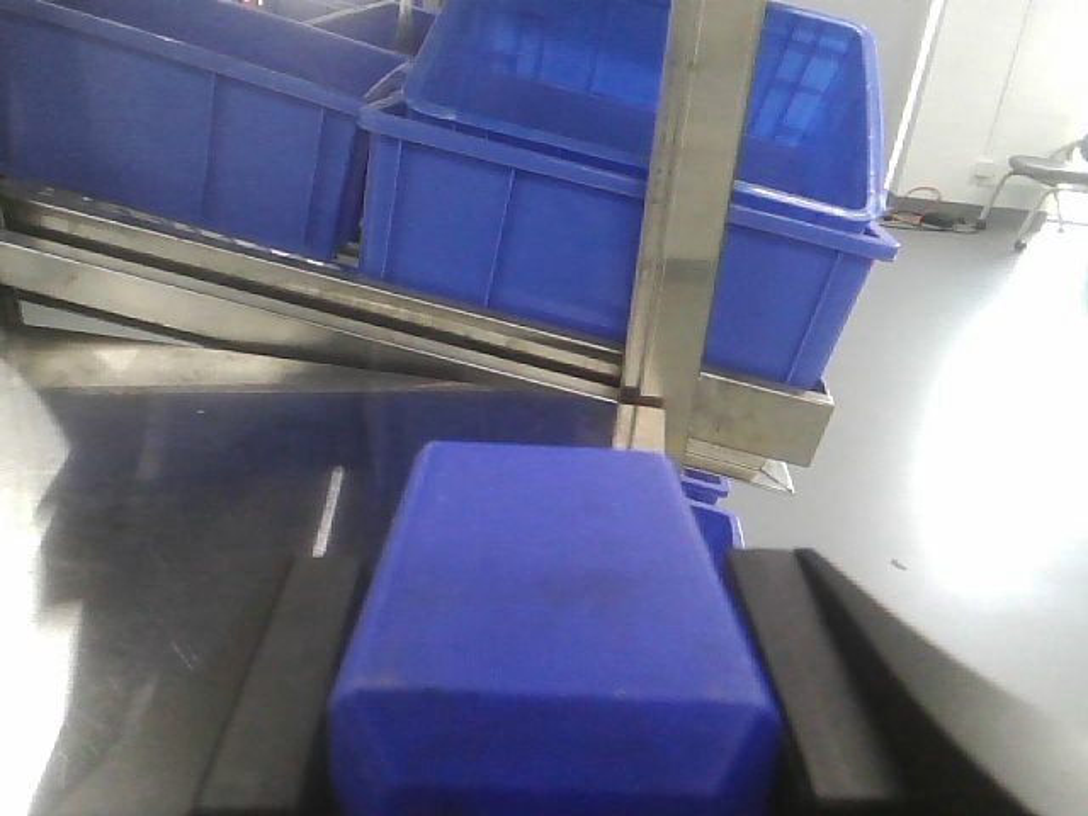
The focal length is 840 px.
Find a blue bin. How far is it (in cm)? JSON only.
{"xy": [206, 114], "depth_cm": 76.8}
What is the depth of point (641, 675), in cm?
7.8
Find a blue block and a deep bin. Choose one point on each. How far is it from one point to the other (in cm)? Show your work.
Blue block: pixel (549, 662), depth ≈ 7.9 cm
Deep bin: pixel (556, 75), depth ≈ 100.2 cm
Gap in the image plane ≈ 38.9 cm
Depth gap = 100.2 − 7.9 = 92.3 cm
Distance = √(gap in the image plane² + depth gap²) = √(38.9² + 92.3²) = 100.2 cm
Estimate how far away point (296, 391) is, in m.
0.69
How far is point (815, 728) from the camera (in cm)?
7.8
